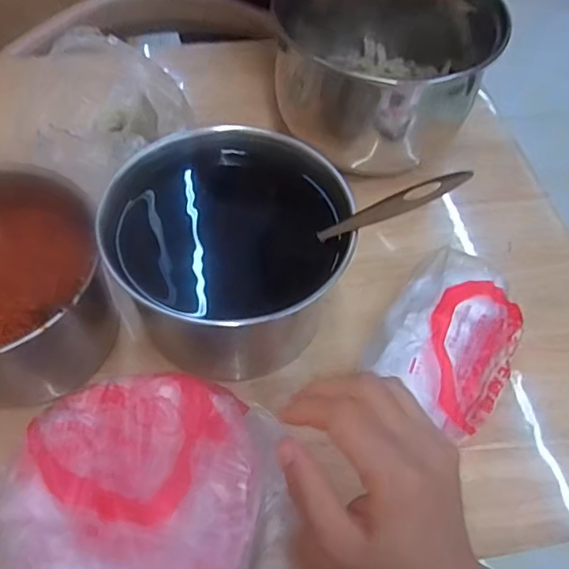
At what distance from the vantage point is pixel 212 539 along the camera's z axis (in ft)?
0.889

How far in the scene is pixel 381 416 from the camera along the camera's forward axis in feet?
0.826

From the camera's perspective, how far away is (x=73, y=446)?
0.285 m

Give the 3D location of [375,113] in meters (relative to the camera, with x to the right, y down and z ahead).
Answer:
(0.081, -0.152, 0.486)

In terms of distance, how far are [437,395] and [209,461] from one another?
0.165 meters

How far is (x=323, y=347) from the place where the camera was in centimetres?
43.1

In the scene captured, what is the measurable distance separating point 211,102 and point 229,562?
0.480 meters

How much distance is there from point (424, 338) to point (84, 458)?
0.243 meters

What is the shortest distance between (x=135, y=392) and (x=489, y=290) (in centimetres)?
28.0

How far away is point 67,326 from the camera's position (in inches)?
15.63

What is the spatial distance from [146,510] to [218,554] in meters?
0.045

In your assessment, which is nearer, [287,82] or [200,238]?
[200,238]

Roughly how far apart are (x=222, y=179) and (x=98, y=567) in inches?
10.52

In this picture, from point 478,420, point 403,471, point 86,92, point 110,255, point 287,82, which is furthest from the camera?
point 86,92

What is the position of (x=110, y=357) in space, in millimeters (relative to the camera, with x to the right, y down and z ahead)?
(-140, 59, 411)

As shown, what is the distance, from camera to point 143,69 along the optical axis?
1.866ft

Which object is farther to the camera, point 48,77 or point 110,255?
point 48,77

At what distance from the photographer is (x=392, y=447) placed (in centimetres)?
24.0

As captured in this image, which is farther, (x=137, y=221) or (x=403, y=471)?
(x=137, y=221)

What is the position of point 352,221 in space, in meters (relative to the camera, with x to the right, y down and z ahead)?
(0.046, -0.042, 0.365)

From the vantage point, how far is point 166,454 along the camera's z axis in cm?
29.7

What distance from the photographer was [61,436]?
0.287 m

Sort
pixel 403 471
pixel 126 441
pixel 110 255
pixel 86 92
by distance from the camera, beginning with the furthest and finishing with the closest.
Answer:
pixel 86 92 > pixel 110 255 > pixel 126 441 > pixel 403 471
